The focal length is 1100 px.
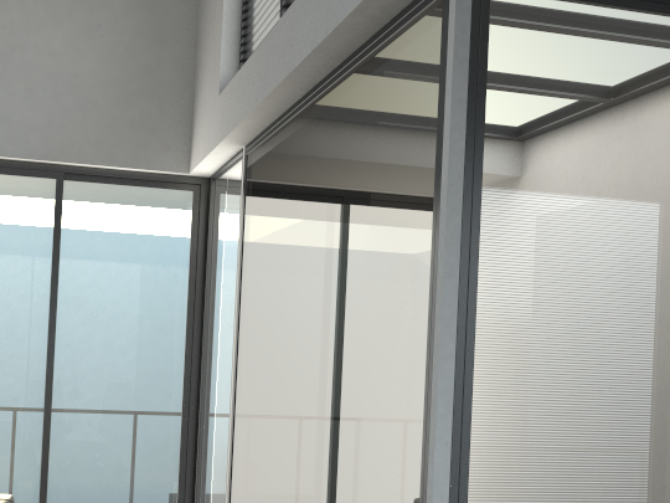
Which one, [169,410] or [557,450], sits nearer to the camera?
[557,450]

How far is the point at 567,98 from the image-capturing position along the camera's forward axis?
334 cm

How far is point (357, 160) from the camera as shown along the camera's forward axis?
4145 mm

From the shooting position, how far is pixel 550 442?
128 inches

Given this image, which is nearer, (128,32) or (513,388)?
(513,388)

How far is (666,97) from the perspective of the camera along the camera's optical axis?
11.2ft

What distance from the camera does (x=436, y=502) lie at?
3.13 metres

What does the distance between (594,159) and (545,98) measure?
9.4 inches

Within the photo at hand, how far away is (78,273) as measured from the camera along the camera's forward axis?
24.5 feet

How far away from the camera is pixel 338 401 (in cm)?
418

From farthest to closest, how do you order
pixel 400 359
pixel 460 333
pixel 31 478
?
pixel 31 478
pixel 400 359
pixel 460 333

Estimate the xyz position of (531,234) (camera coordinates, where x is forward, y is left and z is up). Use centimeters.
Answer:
(327, -58, 5)

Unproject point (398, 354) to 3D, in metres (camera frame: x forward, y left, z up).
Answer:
(3.53, -0.21, -0.33)

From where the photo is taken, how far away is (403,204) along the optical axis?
3.59m

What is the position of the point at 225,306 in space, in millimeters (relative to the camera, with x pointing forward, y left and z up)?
(6829, 681, -341)

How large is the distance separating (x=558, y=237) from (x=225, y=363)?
3.73m

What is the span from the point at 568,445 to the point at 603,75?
44.2 inches

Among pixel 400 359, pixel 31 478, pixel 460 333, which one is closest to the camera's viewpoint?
pixel 460 333

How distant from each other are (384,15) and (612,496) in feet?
5.78

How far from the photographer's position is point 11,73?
7.34m

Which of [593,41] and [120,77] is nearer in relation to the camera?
[593,41]

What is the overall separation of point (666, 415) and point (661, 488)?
0.23 metres

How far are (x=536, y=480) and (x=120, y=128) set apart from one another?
16.3 feet
